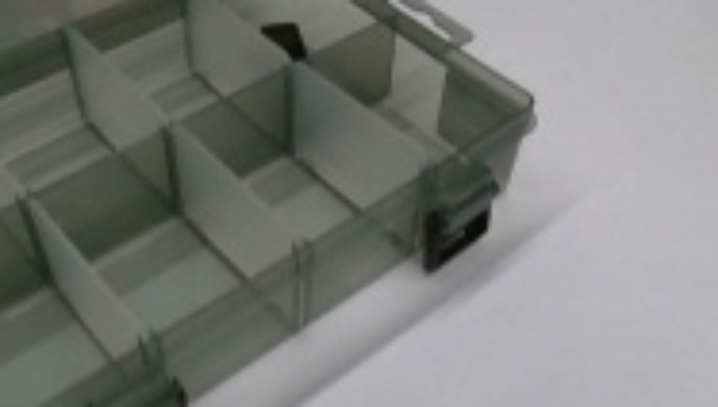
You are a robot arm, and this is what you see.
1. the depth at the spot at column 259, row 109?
278mm
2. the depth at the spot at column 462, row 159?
252mm
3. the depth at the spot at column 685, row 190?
306mm
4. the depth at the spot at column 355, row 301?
263mm
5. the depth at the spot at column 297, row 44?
337mm
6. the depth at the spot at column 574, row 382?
246mm
